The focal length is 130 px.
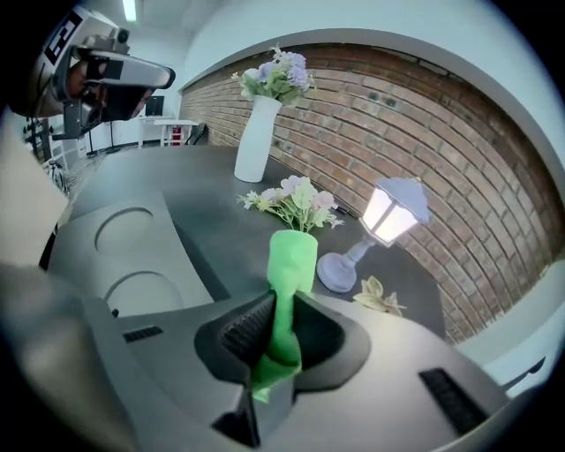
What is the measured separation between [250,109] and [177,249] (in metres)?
1.05

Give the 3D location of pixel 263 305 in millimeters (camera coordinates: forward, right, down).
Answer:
(87, -15, 57)

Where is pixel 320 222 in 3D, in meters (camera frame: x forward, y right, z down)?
(0.287, 0.078, -0.010)

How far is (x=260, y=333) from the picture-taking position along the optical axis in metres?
0.09

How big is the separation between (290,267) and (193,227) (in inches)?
7.07

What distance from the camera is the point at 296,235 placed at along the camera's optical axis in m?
0.13

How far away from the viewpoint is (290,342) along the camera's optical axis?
9.6 centimetres

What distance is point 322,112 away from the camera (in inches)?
18.57

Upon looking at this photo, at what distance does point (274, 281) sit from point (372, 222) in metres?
0.13

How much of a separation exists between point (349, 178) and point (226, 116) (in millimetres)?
1181

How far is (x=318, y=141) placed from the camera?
20.92 inches

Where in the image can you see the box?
(132, 256)

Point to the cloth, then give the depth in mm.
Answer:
[289, 265], 117 mm

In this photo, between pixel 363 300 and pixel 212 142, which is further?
pixel 212 142

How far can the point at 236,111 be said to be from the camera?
2.718 ft

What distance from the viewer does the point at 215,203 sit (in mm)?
260

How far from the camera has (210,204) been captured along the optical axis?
0.831 ft

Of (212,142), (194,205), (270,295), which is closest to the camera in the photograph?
(270,295)

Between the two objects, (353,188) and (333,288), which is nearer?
(333,288)
